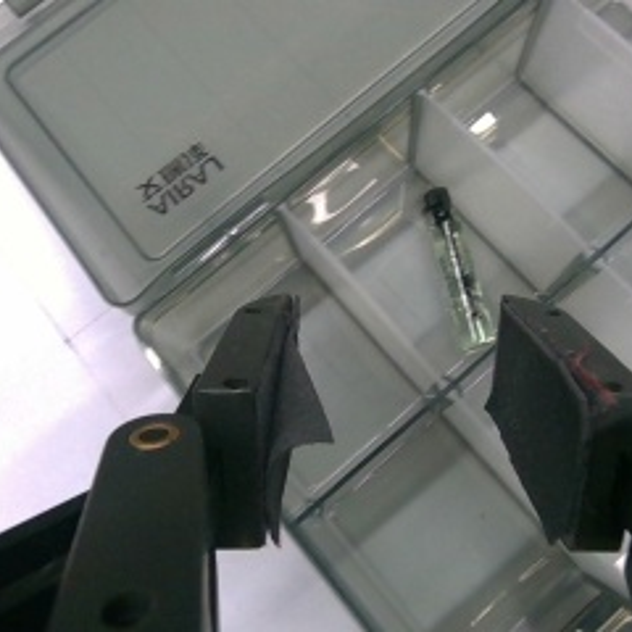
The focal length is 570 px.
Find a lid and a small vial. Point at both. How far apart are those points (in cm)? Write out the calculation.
Lid: at (151, 104), depth ~ 20.3 cm
Small vial: at (464, 296), depth ~ 17.6 cm
Difference across the image ~ 12.6 cm
Depth difference = 20.3 - 17.6 = 2.7 cm
Straight-line distance = sqrt(difference across the image**2 + depth difference**2) = sqrt(12.6**2 + 2.7**2) = 12.9 cm
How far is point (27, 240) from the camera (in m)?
0.196
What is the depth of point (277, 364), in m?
0.090
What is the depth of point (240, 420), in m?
0.076
